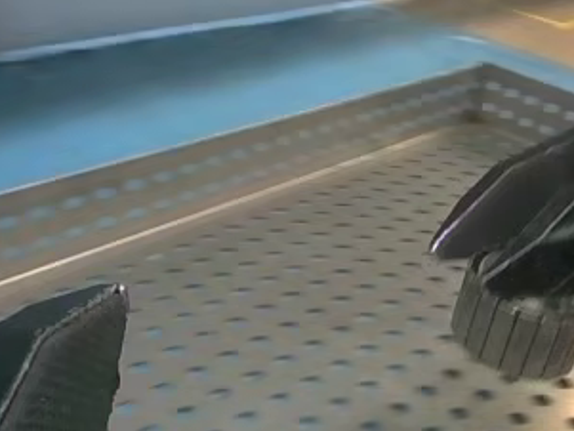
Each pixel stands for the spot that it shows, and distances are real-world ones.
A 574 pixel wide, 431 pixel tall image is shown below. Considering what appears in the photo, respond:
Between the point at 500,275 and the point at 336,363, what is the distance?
0.10m

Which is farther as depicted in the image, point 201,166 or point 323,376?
point 201,166

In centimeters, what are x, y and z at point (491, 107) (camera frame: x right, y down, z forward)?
(13.7, -7.2, 50.1)

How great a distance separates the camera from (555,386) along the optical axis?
275 millimetres

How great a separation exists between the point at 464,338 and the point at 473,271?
2.2cm

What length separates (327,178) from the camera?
0.42 metres

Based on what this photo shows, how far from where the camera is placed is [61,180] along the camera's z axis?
0.32 metres

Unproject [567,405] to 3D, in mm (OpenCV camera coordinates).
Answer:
(102, 69, 266)

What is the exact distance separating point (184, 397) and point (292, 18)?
1.657 feet

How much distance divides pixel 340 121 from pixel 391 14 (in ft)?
1.22

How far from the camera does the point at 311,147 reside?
1.331 ft

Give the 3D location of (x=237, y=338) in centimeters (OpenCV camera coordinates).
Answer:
(-1.9, 4.8, 29.0)

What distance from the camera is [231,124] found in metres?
0.47

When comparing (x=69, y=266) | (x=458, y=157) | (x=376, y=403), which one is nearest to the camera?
(x=376, y=403)

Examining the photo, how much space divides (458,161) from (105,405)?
0.38 metres

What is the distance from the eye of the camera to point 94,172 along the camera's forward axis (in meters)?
0.33

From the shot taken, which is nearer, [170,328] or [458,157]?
[170,328]

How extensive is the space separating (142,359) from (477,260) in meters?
0.13

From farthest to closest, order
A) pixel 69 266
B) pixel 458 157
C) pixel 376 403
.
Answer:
1. pixel 458 157
2. pixel 69 266
3. pixel 376 403

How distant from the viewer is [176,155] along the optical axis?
1.150ft

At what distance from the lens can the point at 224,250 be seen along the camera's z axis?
34.6 cm

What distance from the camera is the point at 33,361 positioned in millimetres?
76

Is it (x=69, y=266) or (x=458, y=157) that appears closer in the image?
(x=69, y=266)
